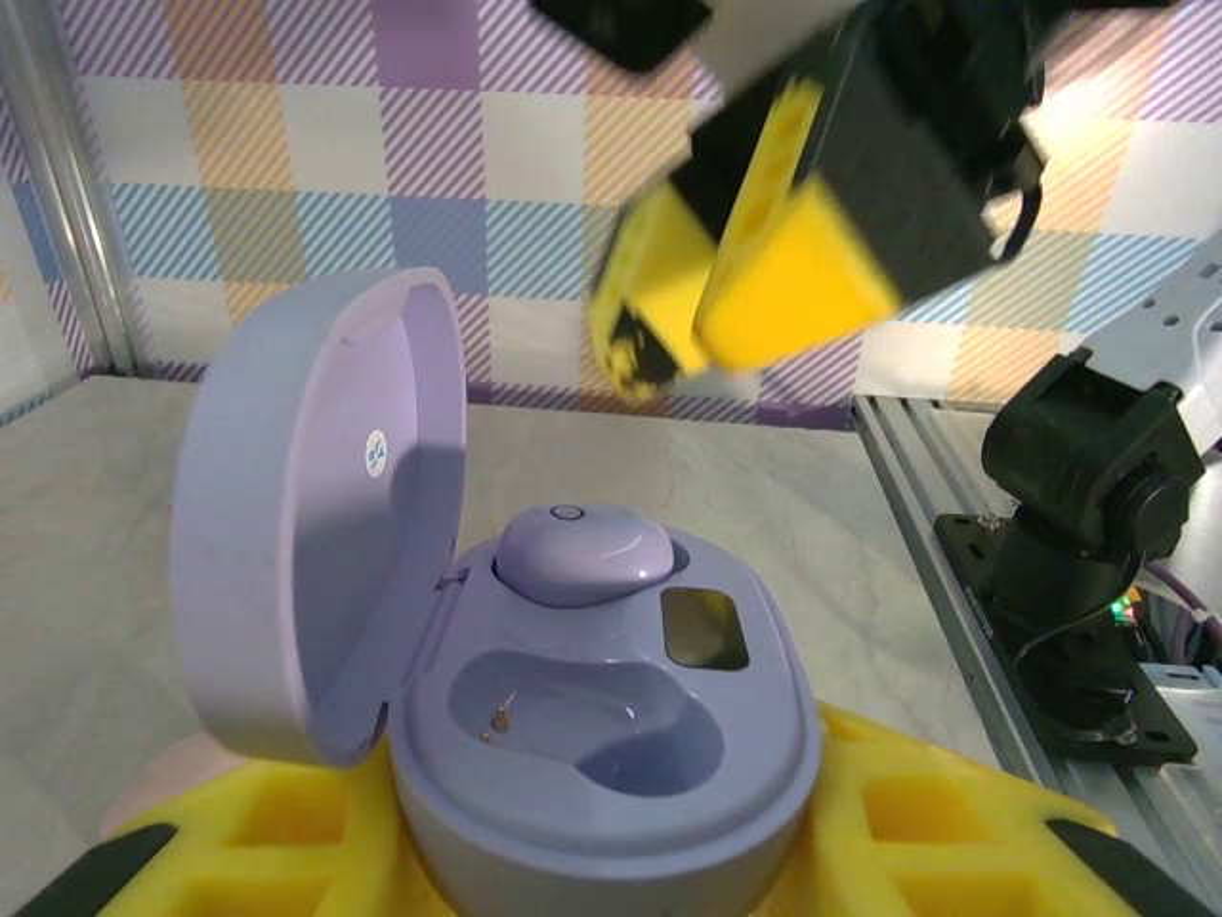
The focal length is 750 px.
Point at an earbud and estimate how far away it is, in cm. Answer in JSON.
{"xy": [562, 554], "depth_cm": 8.5}
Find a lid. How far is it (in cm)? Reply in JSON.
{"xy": [260, 558], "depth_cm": 4.9}
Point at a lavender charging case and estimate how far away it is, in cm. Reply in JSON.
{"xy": [608, 755], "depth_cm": 6.7}
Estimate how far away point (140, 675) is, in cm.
38.2
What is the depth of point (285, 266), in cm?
71.4
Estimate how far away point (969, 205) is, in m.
0.165
